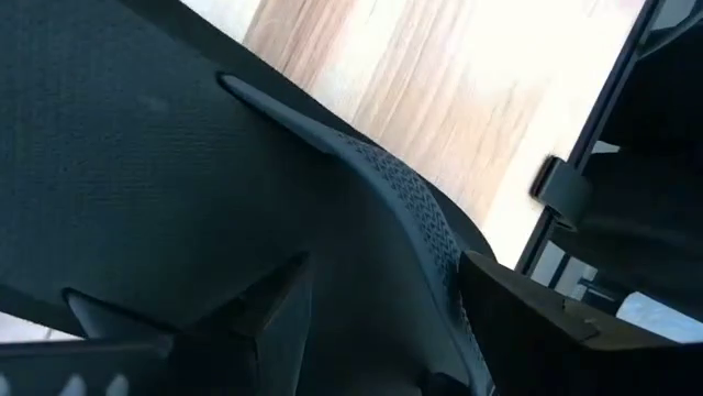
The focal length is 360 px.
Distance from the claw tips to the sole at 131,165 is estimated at 3.1 inches.
